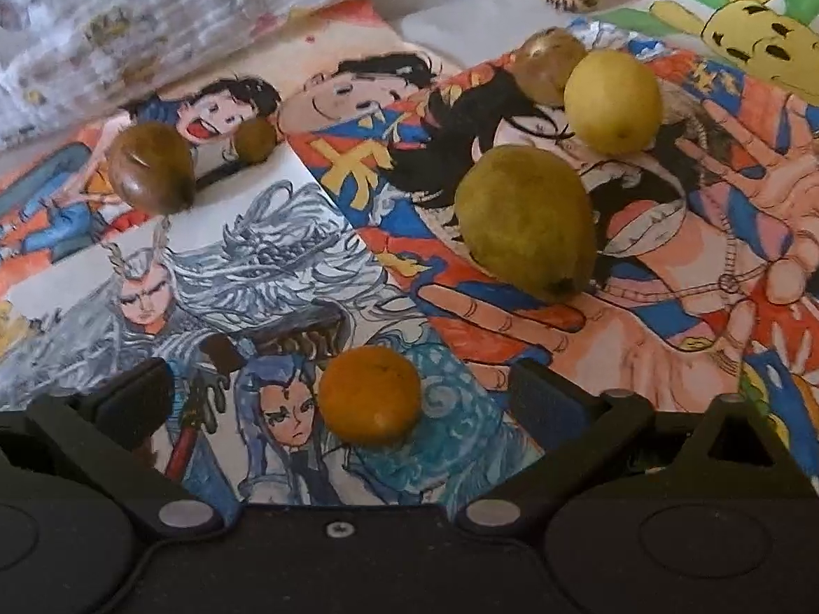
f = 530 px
Could you tell me whether the small brown ball would fit into a gap 0.6 inches wide? True or false?
Answer:
False
Along the viewing direction, how far away is the small brown ball? Round it.
Answer:
12 inches
Which is further into the scene, the orange fruit at column 370, row 395 or the brown round fruit at column 549, row 66?
Answer:
The brown round fruit
Report the depth value at the yellow lemon. Round it.
Answer:
9 inches
Measure how far the brown round fruit at column 549, row 66 and the orange fruit at column 370, row 395 are from each other. Round it.
Answer:
8 inches
When you look at this picture and think about how far things are from the camera, which would you say is nearer, the green-yellow pear-shaped fruit at column 528, row 224 or the large brown oval fruit at column 153, row 168?
Answer:
The green-yellow pear-shaped fruit
